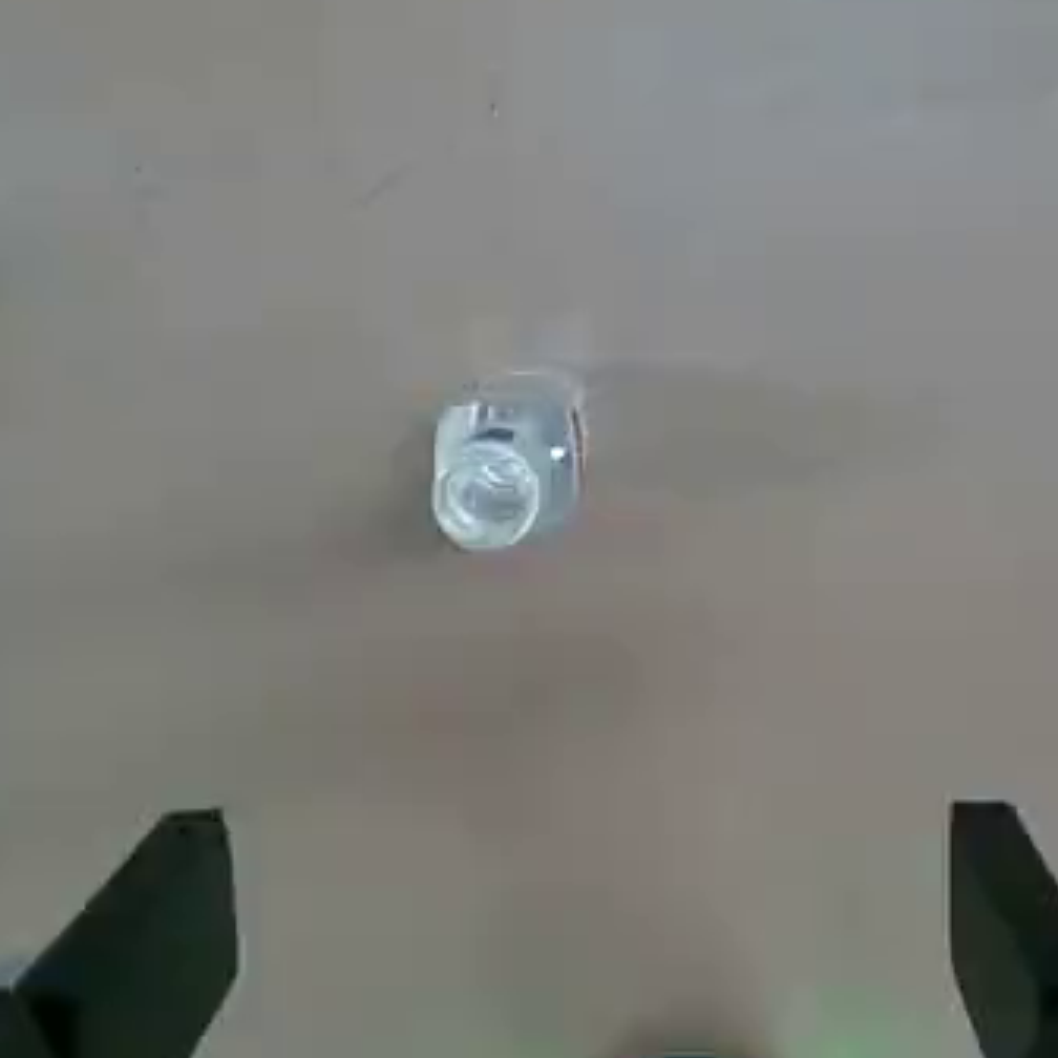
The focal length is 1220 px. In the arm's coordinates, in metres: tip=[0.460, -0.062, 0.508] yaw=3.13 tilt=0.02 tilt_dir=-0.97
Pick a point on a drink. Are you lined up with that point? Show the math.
Drink: at (502, 470)
Going straight down, the gripper lands at: (666, 392)
Offset right in the picture: about -0.064 m
Offset up in the picture: about -0.015 m
Picture right, in the arm's axes = (cos(yaw), sin(yaw)) = (cos(3.13), sin(3.13)) = (-1.000, 0.012)
Picture up, in the arm's axes = (-sin(yaw), cos(yaw)) = (-0.012, -1.000)
Move = offset right * picture right + offset up * picture up = -0.064 * (-1.000, 0.012) + (-0.015) * (-0.012, -1.000) = (0.064, 0.014) m
Target = tip + move = (0.460, -0.062) + (0.064, 0.014) = (0.524, -0.048) m
Distance to move = sqrt(0.064^2 + 0.014^2) = 0.066 m
Lined up (within 0.02 m)? 0.066 >= 0.02, so no
